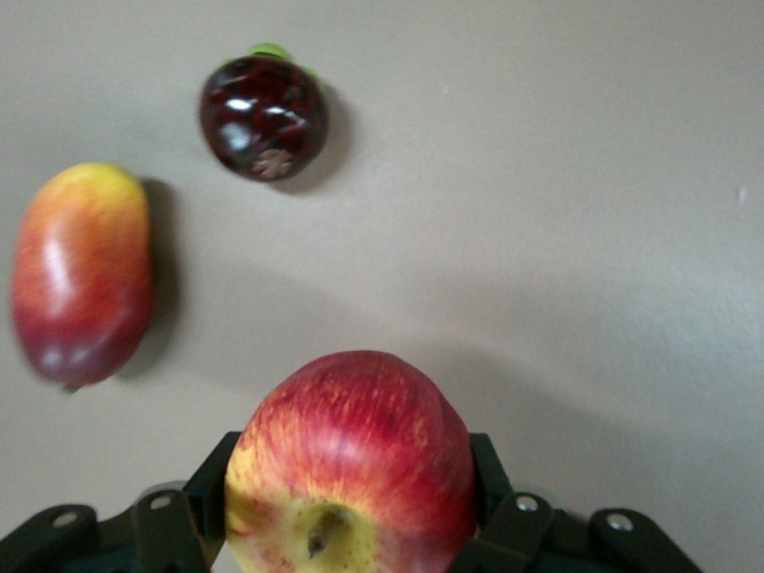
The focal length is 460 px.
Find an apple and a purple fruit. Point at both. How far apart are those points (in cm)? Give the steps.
Apple: at (351, 470), depth ≈ 10.7 cm
Purple fruit: at (264, 110), depth ≈ 20.3 cm
Gap across the image ≈ 13.0 cm
Depth gap = 20.3 - 10.7 = 9.6 cm
Straight-line distance = √(gap across the image² + depth gap²) = √(13.0² + 9.6²) = 16.2 cm
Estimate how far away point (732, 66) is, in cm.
22.1
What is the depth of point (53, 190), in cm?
22.8
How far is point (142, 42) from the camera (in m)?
0.26
